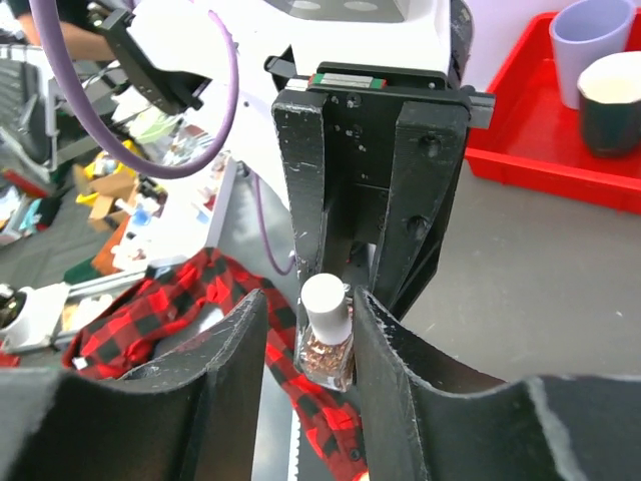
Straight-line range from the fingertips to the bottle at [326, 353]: 28 mm.
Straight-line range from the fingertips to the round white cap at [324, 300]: 15 mm.
